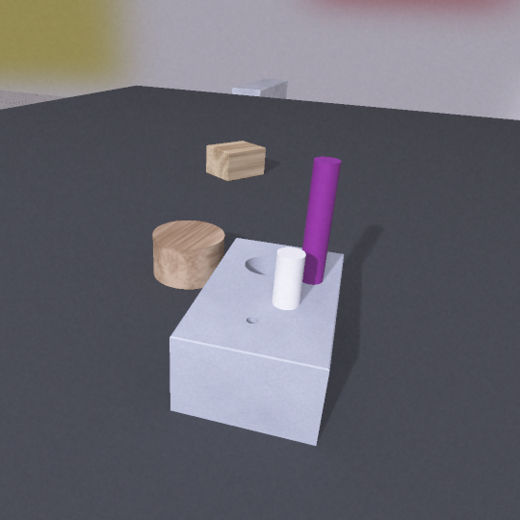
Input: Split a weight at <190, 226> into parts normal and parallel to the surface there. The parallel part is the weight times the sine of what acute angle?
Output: Approx. 0 deg
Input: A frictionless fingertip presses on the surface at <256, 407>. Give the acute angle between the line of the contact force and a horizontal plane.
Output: Approx. 0 deg
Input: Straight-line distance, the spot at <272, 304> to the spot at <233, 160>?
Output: Approx. 0.289 m
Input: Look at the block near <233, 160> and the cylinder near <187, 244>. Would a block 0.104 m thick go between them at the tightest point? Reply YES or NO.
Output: YES
